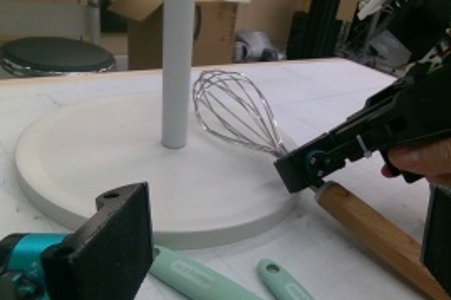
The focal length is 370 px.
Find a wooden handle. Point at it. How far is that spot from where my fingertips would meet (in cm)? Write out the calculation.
Where the fingertips would meet: at (284, 211), depth ≈ 11.4 cm
Wooden handle: at (389, 242), depth ≈ 20.9 cm
Ahead = object depth − fingertip depth = 20.9 − 11.4 = 9.5 cm
Right of the fingertips ≈ 6.9 cm
Down from the fingertips ≈ 2.4 cm
Distance = √(ahead² + right² + down²) = √(9.5² + 6.9² + 2.4²) = 12.0 cm
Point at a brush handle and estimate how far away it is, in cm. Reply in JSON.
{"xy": [183, 274], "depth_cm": 18.0}
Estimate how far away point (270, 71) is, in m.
0.541
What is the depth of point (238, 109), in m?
0.360
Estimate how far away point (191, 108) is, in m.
0.347
